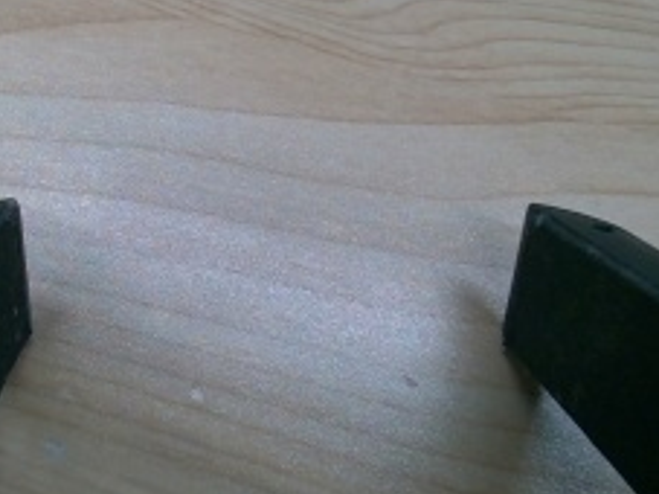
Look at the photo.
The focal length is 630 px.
Question: What's the depth of point x=306, y=268 in this frame? I need it in cm. Round it. Spell it out.
Answer: eleven centimetres

Question: What is the distance between the camera and point x=227, y=300? I need it in cm. Round it. Spell it out.
Answer: ten centimetres

Question: Tell me how far it is between point x=306, y=268 and point x=187, y=321. I need it in cm. Round it. Spell it out.
Answer: two centimetres

Question: Check whether the distance from the camera to point x=161, y=193 is below 6 centimetres.
Answer: nope

